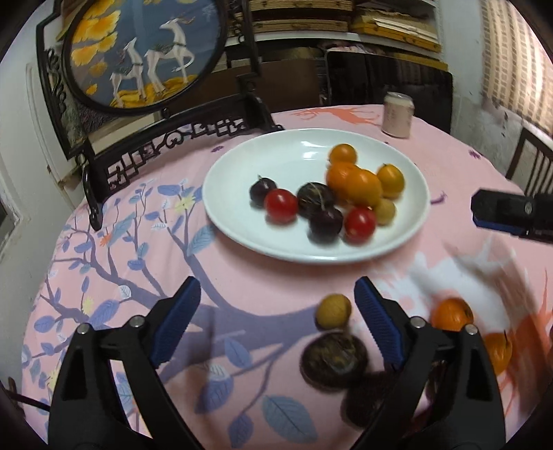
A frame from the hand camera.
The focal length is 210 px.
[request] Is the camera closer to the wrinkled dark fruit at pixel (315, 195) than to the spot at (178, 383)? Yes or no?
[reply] no
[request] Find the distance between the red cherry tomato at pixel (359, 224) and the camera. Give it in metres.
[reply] 0.165 metres
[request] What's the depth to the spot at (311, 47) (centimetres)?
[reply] 91.0 centimetres
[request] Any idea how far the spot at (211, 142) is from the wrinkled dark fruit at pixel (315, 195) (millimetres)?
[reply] 307 millimetres
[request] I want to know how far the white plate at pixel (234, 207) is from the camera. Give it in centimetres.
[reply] 22.7 centimetres
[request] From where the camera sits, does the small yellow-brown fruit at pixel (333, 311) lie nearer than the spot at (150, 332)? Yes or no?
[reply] no
